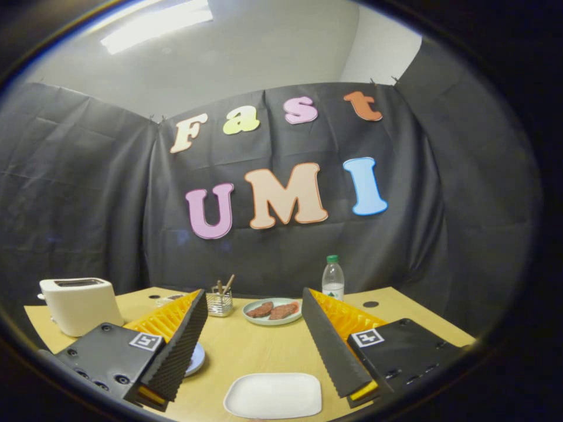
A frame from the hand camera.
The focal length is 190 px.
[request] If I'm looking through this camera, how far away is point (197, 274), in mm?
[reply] Approximately 954 mm.
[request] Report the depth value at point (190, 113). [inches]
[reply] Approximately 47.5 in.
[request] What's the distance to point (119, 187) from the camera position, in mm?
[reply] Approximately 896 mm.
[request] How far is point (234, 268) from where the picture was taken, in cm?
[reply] Approximately 92.9 cm.
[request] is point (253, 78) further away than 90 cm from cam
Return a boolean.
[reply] True
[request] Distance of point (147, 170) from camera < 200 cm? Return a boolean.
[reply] True
